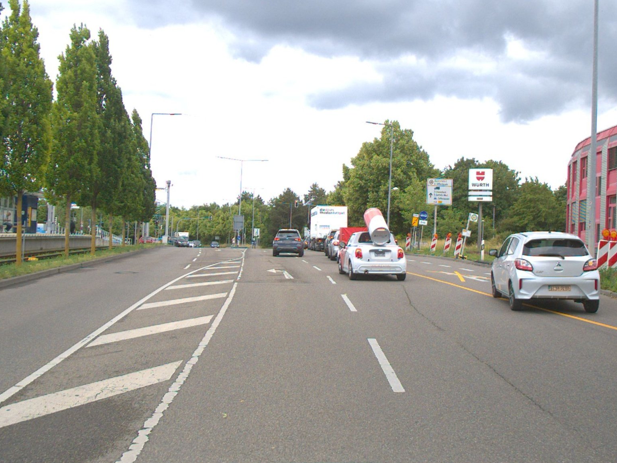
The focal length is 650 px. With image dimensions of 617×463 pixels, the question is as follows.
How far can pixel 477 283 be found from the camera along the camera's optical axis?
1816 centimetres

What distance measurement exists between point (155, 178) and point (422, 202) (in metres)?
21.9

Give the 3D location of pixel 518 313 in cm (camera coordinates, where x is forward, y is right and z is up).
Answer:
(1199, 389, -143)

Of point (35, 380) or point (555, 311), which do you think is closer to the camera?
point (35, 380)

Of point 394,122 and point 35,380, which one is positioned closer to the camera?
point 35,380

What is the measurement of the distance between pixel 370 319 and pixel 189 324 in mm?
3013

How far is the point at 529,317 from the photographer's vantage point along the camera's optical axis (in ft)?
38.1

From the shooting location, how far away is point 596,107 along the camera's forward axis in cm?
1934

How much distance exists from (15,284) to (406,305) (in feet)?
30.1

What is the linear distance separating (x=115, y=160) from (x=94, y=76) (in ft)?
19.5

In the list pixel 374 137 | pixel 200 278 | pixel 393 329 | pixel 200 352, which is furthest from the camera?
pixel 374 137

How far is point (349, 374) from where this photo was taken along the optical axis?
680 centimetres

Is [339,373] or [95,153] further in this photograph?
[95,153]

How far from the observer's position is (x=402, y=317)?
36.6 ft

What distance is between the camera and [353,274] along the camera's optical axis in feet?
64.0

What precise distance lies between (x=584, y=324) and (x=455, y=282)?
7854 millimetres

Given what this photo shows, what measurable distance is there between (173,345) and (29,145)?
16.2 m

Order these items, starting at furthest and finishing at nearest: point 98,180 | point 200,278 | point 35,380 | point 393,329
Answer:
1. point 98,180
2. point 200,278
3. point 393,329
4. point 35,380

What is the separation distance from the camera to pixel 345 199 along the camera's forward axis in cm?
6665

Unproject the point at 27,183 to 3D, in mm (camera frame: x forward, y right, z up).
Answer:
(20894, -9036, 1472)

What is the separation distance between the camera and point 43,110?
69.0 ft

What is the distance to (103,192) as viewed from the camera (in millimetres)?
32175

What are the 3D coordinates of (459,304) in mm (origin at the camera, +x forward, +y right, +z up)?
(13235, 3071, -1425)
